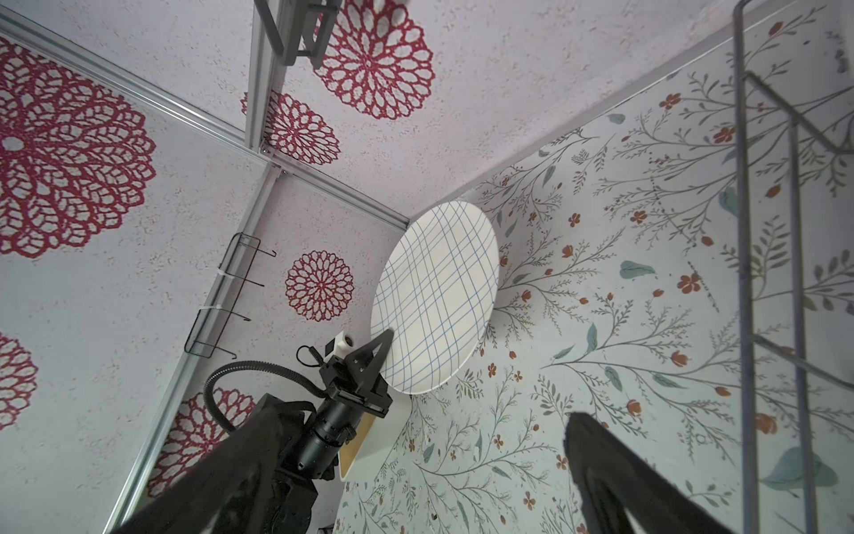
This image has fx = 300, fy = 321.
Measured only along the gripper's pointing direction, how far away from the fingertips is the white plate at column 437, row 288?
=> 26 centimeters
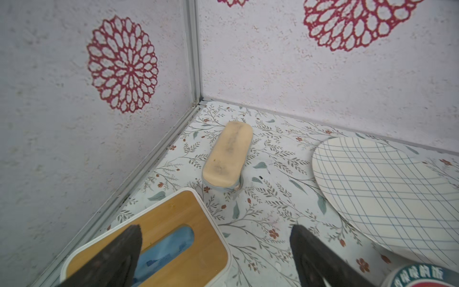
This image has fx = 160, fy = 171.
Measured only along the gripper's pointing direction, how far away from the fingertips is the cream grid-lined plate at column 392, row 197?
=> 16 centimeters
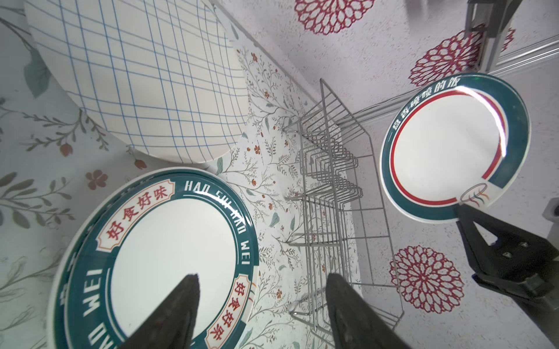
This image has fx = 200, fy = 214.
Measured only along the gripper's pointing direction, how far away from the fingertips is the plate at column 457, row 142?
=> 18 centimeters
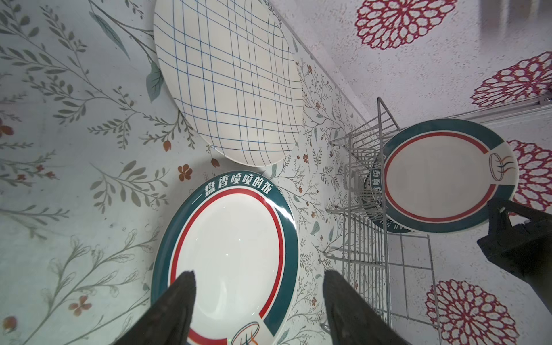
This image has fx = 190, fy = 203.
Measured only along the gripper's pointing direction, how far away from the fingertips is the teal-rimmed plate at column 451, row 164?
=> 24 centimeters
